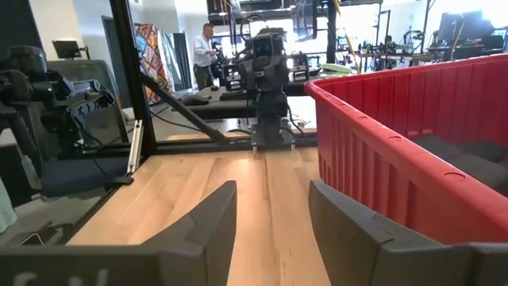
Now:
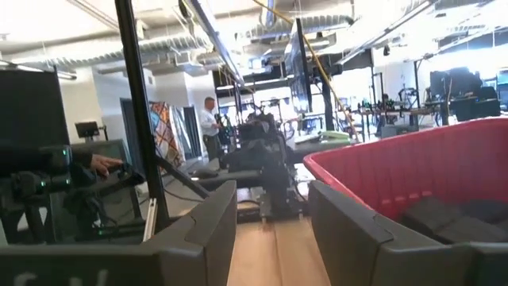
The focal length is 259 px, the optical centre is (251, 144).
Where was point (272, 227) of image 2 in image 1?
[263, 156]
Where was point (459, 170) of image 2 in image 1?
[465, 109]
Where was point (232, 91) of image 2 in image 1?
[227, 19]
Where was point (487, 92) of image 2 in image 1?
[495, 41]
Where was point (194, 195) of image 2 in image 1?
[184, 120]
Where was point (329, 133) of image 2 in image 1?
[329, 65]
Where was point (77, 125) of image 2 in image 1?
[55, 43]
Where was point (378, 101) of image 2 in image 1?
[380, 43]
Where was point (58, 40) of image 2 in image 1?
out of view
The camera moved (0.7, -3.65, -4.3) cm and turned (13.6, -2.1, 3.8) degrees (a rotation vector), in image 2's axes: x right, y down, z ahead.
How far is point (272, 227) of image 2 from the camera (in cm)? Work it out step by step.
Same point in image 1: (263, 156)
Lens distortion: small
With the camera's turn undone = (263, 156) rotated by (-13.6, 2.1, -3.8) degrees = (276, 218)
Parallax in y = 218 - 227 = -9 px, too small to triangulate
Depth ≈ 71.1 cm
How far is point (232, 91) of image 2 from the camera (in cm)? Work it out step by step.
Same point in image 1: (227, 19)
Lens distortion: small
With the camera's turn undone = (227, 19) rotated by (-13.6, 2.1, -3.8) degrees = (232, 90)
Parallax in y = 90 - 91 = -1 px, too small to triangulate
Depth ≈ 620.8 cm
